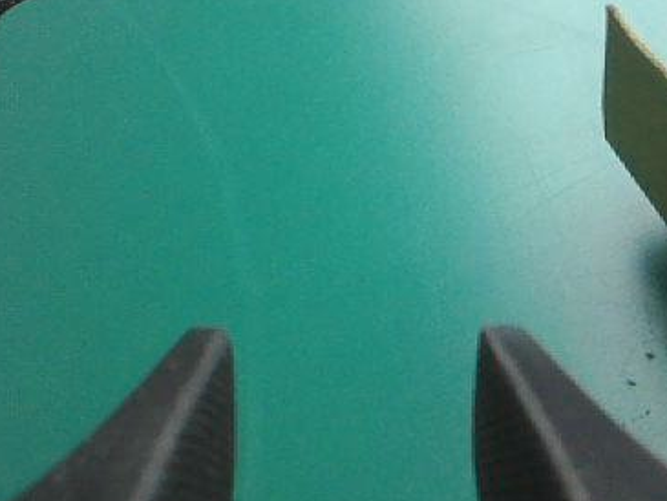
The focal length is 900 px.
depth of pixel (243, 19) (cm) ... 61.9
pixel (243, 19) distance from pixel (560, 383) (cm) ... 55.3
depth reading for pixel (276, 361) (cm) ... 44.6
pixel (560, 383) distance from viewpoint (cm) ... 10.2
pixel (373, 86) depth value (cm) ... 53.1
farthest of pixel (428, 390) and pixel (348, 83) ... pixel (348, 83)
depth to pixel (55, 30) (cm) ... 70.5
